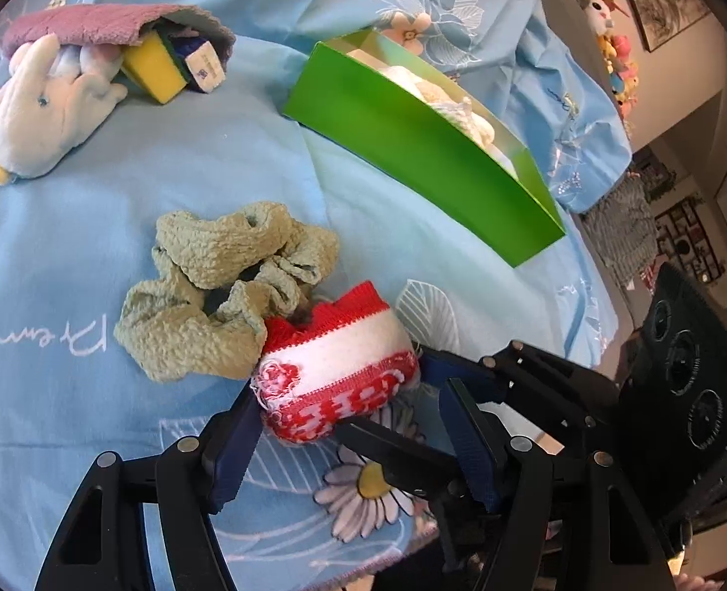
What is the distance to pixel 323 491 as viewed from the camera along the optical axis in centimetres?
11.5

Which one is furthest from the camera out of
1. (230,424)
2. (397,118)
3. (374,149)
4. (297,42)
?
(297,42)

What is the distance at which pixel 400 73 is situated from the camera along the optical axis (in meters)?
0.243

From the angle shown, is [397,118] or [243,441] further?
[397,118]

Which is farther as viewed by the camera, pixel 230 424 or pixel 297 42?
pixel 297 42

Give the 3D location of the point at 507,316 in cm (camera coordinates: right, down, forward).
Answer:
(12.5, 1.8, 24.6)

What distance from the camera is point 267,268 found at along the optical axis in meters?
0.120

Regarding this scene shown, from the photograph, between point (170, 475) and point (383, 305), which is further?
point (383, 305)

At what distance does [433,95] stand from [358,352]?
0.297 m

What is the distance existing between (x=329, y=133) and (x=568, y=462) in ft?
0.824

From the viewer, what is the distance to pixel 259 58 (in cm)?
23.2

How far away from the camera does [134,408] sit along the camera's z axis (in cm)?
8.9

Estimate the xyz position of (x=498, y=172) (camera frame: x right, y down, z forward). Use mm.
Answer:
(108, -98, 214)

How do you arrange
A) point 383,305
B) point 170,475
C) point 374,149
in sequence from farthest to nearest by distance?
point 374,149 > point 383,305 > point 170,475

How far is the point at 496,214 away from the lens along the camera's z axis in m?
0.246

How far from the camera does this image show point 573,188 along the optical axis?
68.8cm

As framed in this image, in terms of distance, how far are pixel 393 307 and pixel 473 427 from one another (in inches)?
3.81

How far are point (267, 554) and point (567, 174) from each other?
3.111 feet

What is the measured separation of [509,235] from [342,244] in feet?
0.555

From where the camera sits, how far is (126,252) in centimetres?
11.1

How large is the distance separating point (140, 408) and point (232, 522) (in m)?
0.058

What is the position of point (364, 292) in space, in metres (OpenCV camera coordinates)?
(0.001, -0.001, 0.125)

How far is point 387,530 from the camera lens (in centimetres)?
12.6
